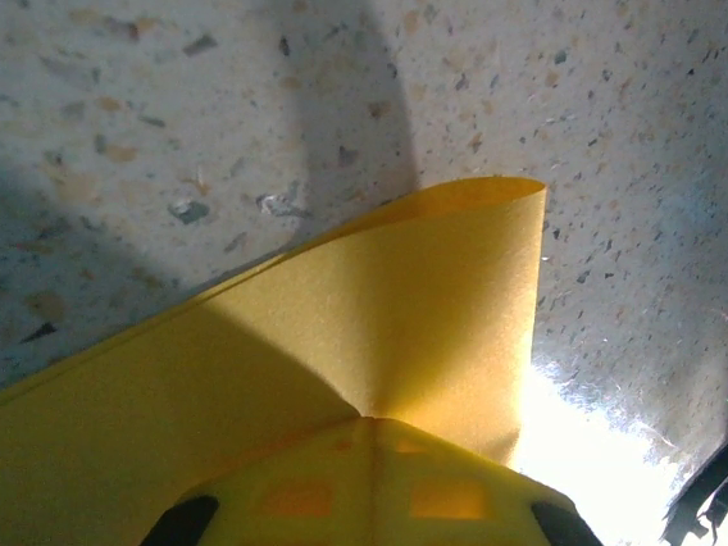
How much farther away does pixel (713, 245) sit than pixel (417, 101)? Reply in plain English.
Roughly 9.0 cm farther from the camera.
how far is pixel (399, 132) from pixel (427, 189) in real life
Reply in plain English.
Around 1.1 cm, point to point.
In this picture, how far from the camera is pixel (427, 189)? Reply in plain English.
7.6 cm.
How far from the camera would you say pixel (399, 132) is? Reply in plain English.
Its depth is about 6.8 cm.
